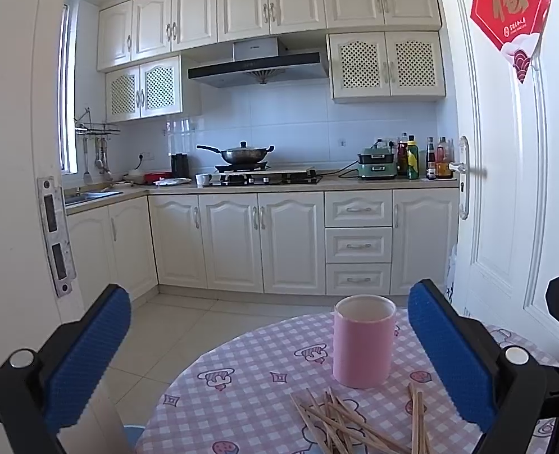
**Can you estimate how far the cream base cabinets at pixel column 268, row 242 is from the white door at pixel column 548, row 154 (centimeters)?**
About 175.1 centimetres.

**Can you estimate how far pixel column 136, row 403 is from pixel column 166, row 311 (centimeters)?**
About 92.9 centimetres.

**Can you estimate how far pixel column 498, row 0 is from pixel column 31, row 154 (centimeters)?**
About 92.0 centimetres.

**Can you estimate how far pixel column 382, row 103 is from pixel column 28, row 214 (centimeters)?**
About 238.3 centimetres.

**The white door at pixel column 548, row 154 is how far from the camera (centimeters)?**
About 52.2 centimetres.

